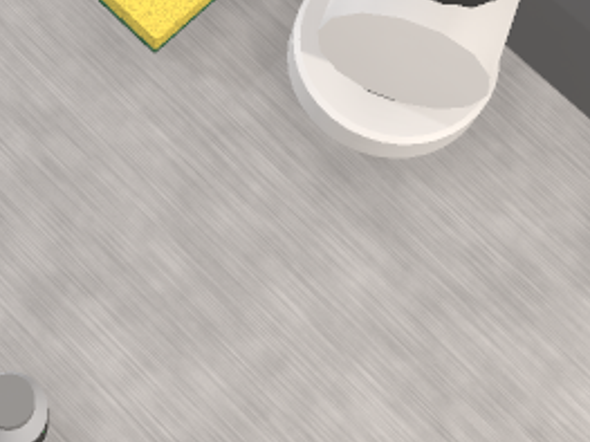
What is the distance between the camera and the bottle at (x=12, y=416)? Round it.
~80 centimeters.
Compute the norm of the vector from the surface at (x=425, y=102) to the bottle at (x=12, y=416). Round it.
~32 centimeters.
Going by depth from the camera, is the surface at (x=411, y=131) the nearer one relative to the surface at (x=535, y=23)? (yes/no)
Yes.
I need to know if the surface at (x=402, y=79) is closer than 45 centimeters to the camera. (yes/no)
No.
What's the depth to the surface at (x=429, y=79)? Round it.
~87 centimeters.
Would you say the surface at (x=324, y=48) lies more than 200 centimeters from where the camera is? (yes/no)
No.
